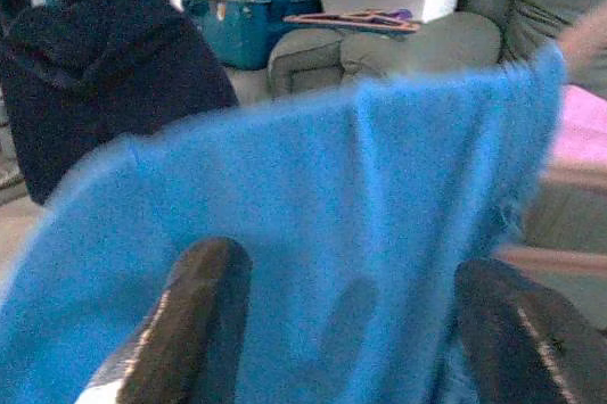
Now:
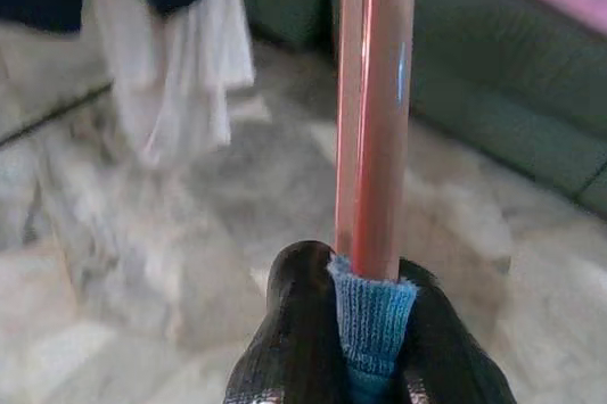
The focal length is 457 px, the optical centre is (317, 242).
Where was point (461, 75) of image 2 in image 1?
hidden
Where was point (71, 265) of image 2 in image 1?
out of view
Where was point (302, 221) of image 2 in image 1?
hidden
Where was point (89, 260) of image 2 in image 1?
out of view
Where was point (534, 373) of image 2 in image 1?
out of view
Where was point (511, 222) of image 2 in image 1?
hidden
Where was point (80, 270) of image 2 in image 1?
out of view
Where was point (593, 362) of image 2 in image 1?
out of view
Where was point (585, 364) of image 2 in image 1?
out of view
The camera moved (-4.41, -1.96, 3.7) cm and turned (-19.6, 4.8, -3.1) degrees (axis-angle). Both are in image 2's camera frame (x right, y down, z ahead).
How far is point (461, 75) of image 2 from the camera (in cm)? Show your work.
In image 1: hidden, so can't triangulate
Depth by eye ~ 98.0 cm
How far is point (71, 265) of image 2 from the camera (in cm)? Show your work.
In image 1: out of view, so can't triangulate
Depth by eye ~ 87.1 cm
